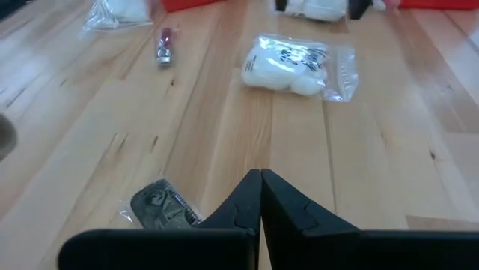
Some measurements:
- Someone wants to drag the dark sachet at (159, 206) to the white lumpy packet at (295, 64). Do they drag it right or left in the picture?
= right
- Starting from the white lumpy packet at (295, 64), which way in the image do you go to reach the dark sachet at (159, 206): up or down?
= down
